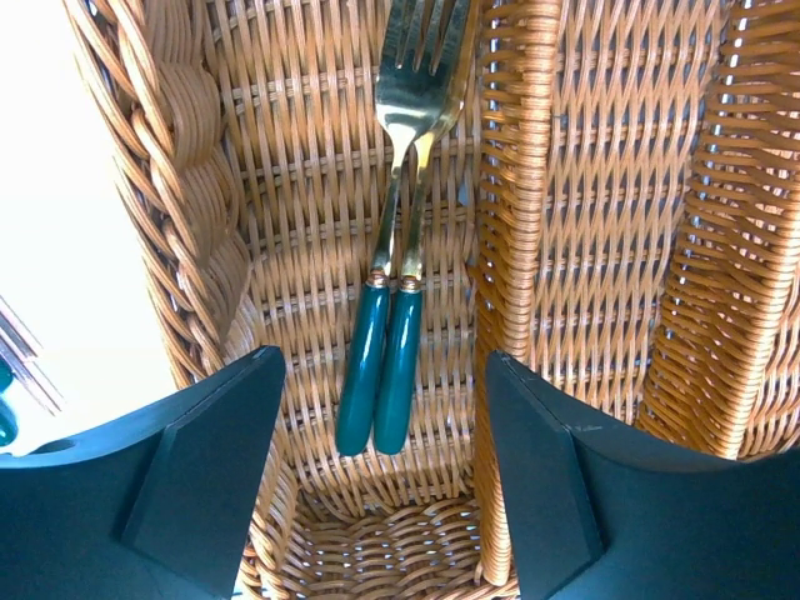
Distance of the teal handle at (393, 413) from the lens? No need to be exact. Reply in plain English. The camera is 203 mm from the teal handle at (393, 413).
I'm curious how wide the teal handle at (393, 413) is. No need to be exact. Reply in plain English. roughly 13 mm
